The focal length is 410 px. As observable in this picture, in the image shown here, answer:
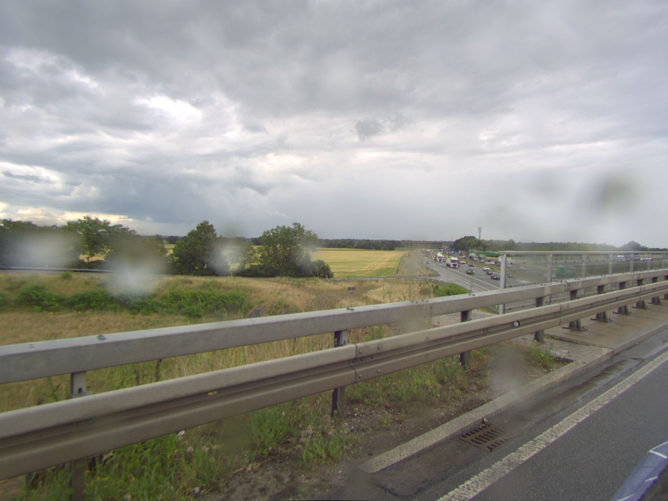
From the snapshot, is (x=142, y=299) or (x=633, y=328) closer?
(x=633, y=328)

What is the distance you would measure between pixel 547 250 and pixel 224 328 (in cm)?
5562

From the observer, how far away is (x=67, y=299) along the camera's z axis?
71.0m

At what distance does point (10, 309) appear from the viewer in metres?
67.8

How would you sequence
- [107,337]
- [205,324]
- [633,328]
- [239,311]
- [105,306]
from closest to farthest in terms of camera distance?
[633,328]
[107,337]
[205,324]
[239,311]
[105,306]

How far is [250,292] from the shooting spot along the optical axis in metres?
72.9

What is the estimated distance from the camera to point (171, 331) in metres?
56.9

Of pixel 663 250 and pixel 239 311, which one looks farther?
pixel 239 311

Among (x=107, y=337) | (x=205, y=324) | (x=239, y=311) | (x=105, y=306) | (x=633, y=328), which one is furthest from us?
(x=105, y=306)

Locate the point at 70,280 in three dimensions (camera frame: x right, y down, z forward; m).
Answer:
(-49.37, 5.44, 77.10)

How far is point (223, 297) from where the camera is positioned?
70.3 m

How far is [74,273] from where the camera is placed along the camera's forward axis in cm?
7867

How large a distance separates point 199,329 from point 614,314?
56.5 meters

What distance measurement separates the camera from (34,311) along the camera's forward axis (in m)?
68.1

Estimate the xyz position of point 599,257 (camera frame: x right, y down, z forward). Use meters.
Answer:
(6.76, 0.16, 10.62)

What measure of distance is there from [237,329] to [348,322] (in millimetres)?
16488

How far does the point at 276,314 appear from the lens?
6415 cm

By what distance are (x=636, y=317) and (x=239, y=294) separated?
6614cm

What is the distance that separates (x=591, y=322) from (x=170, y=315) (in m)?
69.4

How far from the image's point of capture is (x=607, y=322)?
7440 mm

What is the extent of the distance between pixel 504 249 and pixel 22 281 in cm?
8897

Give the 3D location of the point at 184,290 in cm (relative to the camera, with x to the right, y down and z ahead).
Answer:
(-2765, 717, 7631)

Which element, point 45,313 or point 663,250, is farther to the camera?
point 45,313
